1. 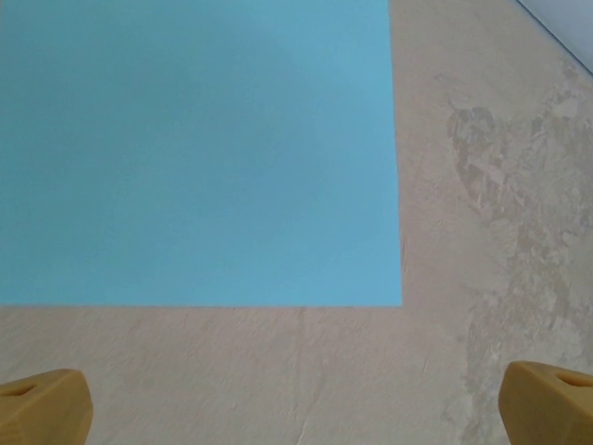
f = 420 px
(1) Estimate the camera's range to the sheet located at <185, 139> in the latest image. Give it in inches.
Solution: approx. 7.0 inches
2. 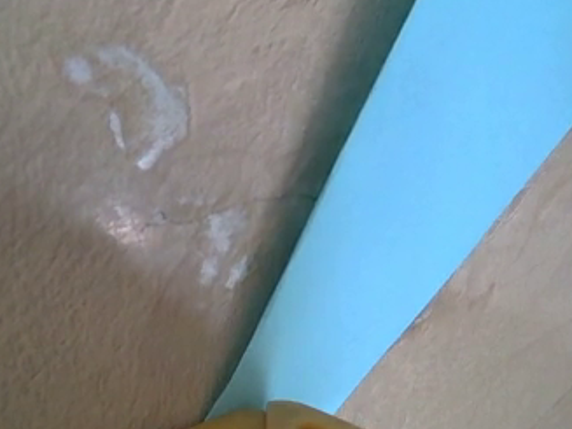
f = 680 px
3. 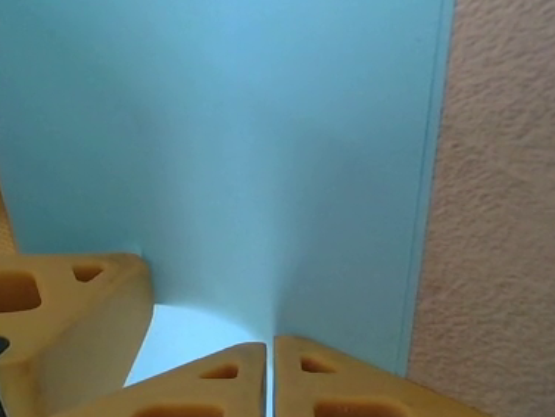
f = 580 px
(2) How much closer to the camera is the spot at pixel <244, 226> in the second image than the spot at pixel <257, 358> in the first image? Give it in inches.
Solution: 3.8 inches
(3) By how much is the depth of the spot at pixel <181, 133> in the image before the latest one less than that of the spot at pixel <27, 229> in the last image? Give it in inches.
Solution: 2.1 inches
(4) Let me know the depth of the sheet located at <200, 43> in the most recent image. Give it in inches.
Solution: approx. 3.1 inches
